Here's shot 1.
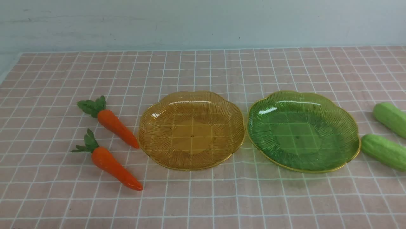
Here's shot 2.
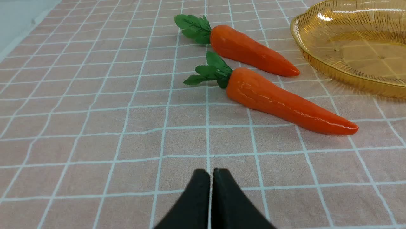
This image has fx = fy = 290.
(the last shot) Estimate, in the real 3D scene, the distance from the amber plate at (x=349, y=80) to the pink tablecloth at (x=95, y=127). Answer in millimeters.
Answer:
Close to 295 mm.
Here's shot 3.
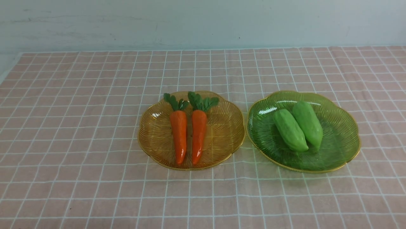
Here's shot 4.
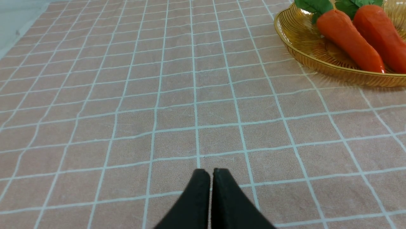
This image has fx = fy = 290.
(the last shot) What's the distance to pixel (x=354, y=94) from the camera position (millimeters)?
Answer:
Estimated at 329 mm.
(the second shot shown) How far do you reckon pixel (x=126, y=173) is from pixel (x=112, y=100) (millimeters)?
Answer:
Approximately 121 mm.
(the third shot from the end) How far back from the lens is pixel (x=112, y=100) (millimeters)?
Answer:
362 mm from the camera.
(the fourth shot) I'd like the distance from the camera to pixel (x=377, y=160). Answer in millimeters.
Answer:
Estimated at 261 mm.
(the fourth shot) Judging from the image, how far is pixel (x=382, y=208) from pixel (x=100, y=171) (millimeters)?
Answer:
250 mm or so.
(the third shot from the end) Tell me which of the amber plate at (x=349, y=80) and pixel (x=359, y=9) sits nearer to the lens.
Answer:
The amber plate at (x=349, y=80) sits closer.
